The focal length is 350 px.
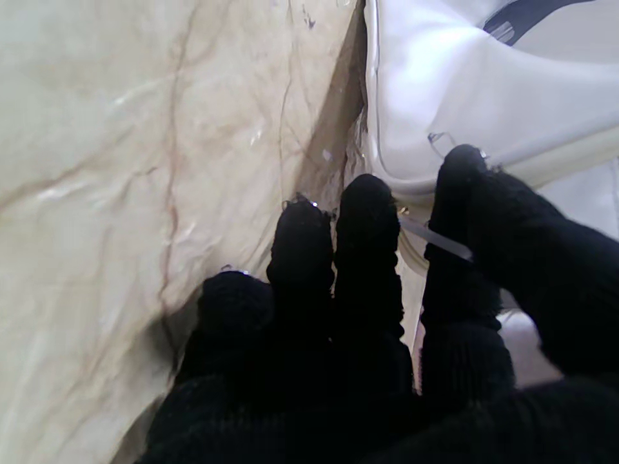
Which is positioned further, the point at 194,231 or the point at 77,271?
the point at 194,231

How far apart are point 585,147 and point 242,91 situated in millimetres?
122

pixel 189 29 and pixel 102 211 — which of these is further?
pixel 189 29

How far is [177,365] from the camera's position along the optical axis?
107 mm

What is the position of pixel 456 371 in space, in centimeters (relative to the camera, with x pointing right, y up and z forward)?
(3.7, -3.5, 8.6)

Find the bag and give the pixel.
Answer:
(514, 96)

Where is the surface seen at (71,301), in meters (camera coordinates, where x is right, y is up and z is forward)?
(-0.051, -0.015, 0.082)

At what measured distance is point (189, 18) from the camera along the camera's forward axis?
0.11 meters

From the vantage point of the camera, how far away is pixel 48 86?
7.6 centimetres

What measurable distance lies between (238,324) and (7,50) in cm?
7.4

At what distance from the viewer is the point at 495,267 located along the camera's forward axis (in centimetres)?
7.3

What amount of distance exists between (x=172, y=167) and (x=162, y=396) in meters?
0.06

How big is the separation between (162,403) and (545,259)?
0.10 m

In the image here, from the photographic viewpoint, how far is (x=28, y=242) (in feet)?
0.24

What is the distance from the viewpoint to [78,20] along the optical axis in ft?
0.26

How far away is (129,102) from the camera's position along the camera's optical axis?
0.09m

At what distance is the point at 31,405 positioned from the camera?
2.98 inches

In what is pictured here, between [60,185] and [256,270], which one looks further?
[256,270]
